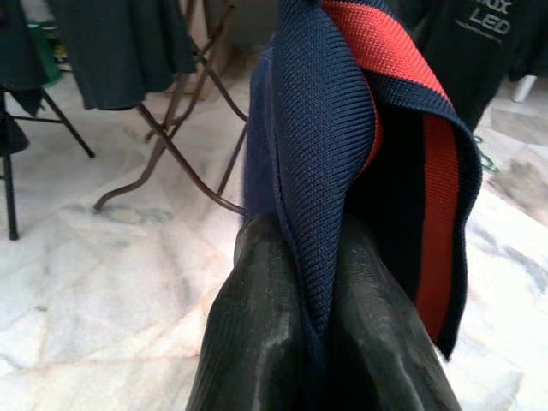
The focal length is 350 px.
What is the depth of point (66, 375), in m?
0.715
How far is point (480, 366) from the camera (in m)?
0.753
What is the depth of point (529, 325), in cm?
81.6
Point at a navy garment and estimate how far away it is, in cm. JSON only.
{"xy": [358, 133], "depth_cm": 6.8}
